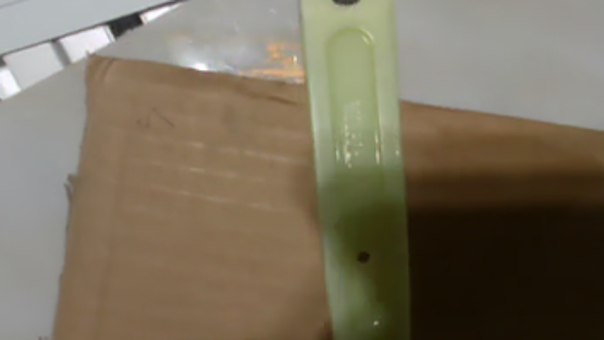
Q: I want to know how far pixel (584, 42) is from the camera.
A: The camera is 9.8 inches from pixel (584, 42).
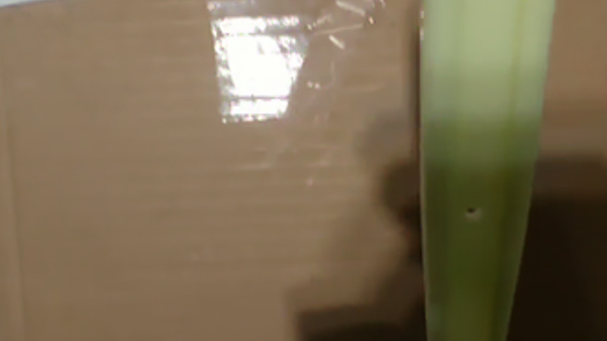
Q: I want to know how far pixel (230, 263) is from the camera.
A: The camera is 14.5 inches from pixel (230, 263).
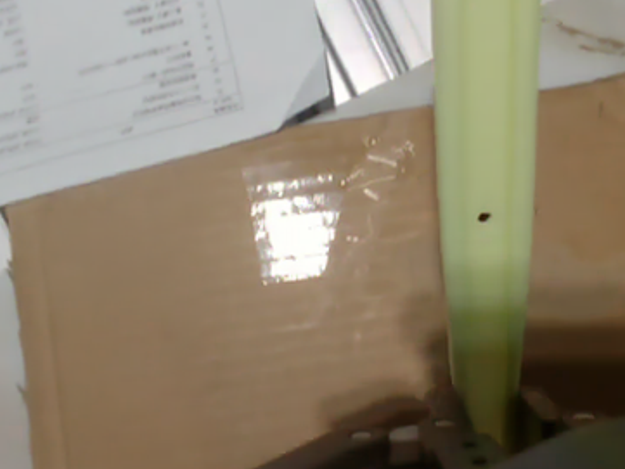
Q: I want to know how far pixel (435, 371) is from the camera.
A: The camera is 13.1 inches from pixel (435, 371).
